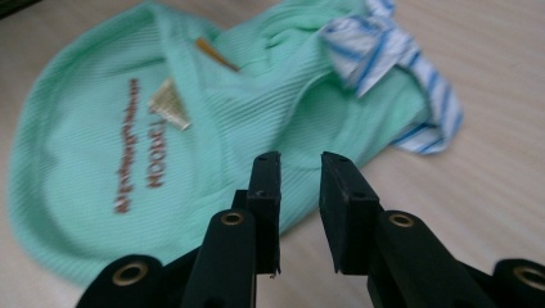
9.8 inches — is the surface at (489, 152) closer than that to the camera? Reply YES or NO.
YES
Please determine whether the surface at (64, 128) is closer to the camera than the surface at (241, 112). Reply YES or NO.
NO
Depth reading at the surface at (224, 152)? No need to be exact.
About 5 inches
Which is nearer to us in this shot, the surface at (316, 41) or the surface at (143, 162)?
The surface at (316, 41)
